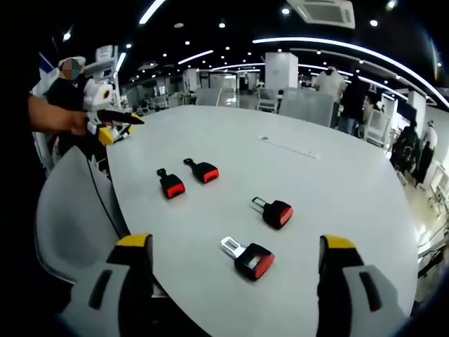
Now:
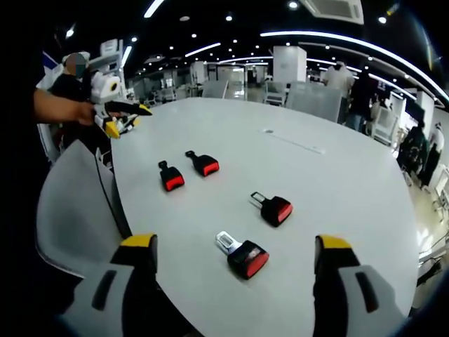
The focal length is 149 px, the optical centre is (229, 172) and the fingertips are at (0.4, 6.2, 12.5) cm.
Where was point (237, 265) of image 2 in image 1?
[245, 268]
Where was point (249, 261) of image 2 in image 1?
[256, 263]
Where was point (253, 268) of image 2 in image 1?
[260, 269]
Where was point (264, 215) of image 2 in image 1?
[266, 218]
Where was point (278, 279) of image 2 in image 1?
[283, 280]
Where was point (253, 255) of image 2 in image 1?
[260, 257]
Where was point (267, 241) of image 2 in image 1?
[270, 243]
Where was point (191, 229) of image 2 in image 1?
[195, 235]
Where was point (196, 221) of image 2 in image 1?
[199, 227]
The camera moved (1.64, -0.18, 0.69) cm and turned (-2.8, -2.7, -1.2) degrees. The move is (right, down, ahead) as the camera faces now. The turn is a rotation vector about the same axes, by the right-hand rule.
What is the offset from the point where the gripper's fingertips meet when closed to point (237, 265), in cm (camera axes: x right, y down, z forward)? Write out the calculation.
In image 1: (245, 268)
Lens distortion: noticeable, but triangulation still works here
With the camera's turn undone = (245, 268) rotated by (2.8, 2.7, 1.2) degrees = (250, 259)
Parallax in x = 250 - 237 = 13 px
Pixels from centre = 250 - 229 = 21 px
Depth = (focal length * move right - pixels from centre * move ahead) / parallax = (149 * 1.64 - 21 * 0.69) / 13 = (244.36 - 14.49) / 13 = 229.87 / 13 = 17.7 cm
Right of the camera: about 1.1 cm
Down from the camera: about 13.1 cm
From the fingertips = (right, down, depth) - fingertips = (1.1, 13.1, 17.7) - (0.4, 6.2, 12.5) = (0.7, 6.9, 5.2) cm
Between the fingers? no
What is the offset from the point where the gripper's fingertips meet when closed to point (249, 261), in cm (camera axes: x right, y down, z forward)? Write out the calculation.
In image 1: (256, 263)
Lens distortion: noticeable, but triangulation still works here
With the camera's turn undone = (256, 263) rotated by (2.8, 2.7, 1.2) degrees = (261, 255)
Parallax in x = 261 - 249 = 12 px
Pixels from centre = 261 - 229 = 32 px
Depth = (focal length * move right - pixels from centre * move ahead) / parallax = (149 * 1.64 - 32 * 0.69) / 12 = (244.36 - 22.08) / 12 = 222.28 / 12 = 18.5 cm
Right of the camera: about 2.9 cm
Down from the camera: about 12.9 cm
From the fingertips = (right, down, depth) - fingertips = (2.9, 12.9, 18.5) - (0.4, 6.2, 12.5) = (2.5, 6.7, 6.0) cm
Between the fingers? no
